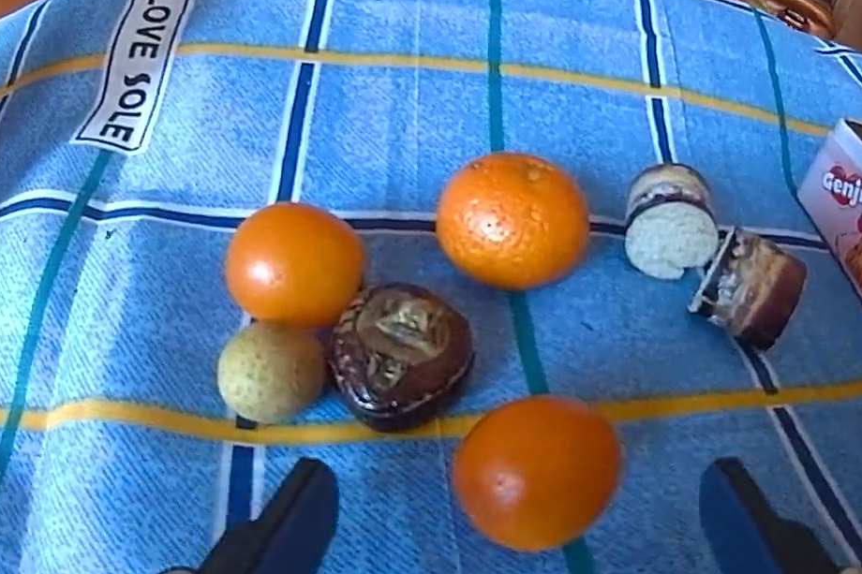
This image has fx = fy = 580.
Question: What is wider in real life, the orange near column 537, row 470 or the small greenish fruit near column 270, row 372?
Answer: orange

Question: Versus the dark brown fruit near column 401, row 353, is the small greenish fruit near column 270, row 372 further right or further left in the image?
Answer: left

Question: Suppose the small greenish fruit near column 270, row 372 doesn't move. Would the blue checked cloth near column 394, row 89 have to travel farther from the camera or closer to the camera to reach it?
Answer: closer

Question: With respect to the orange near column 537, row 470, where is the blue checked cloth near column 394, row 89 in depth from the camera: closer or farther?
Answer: farther

